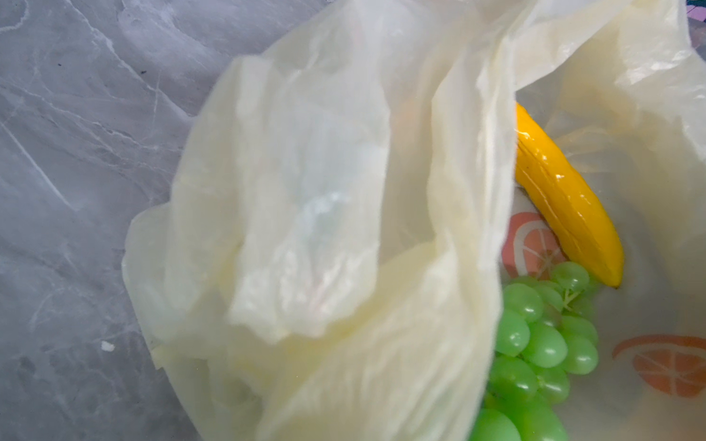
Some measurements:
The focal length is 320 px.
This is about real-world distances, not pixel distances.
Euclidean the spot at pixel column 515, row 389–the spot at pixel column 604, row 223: 14 centimetres
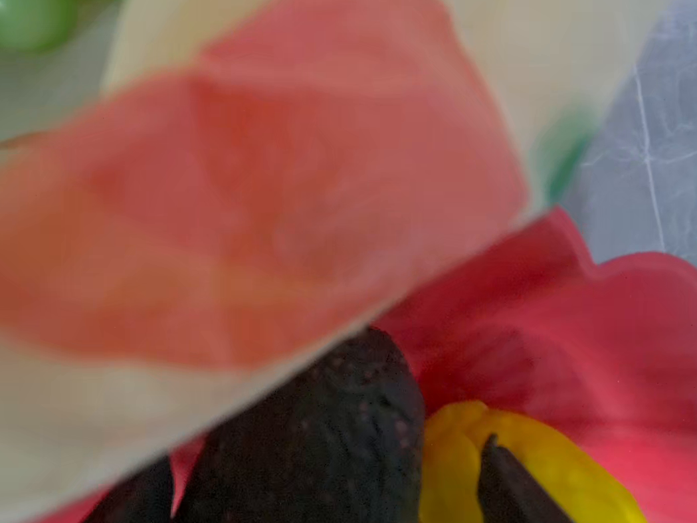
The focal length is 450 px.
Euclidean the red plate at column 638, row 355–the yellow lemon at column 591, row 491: 5 centimetres
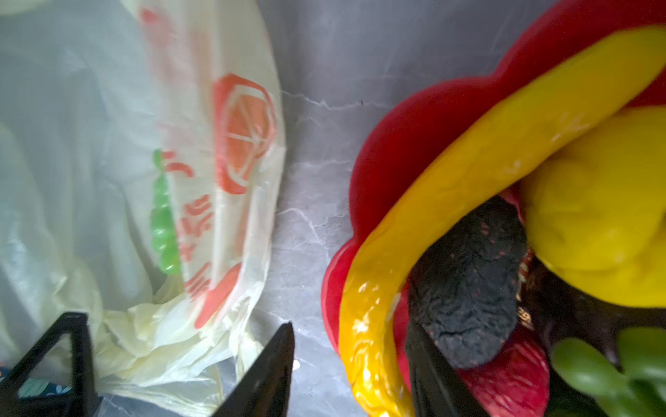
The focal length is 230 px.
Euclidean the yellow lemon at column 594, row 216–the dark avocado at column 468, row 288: 5 centimetres
